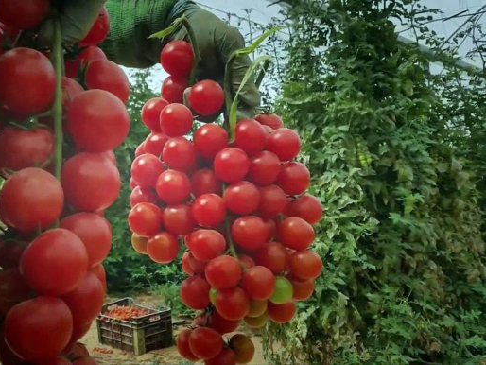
In the real world, the longest dimension of the crate of tomatoes at (134, 327) is about 0.5 m.
The distance between the camera and the crate of tomatoes at (134, 327) comes out to 4.7 m.
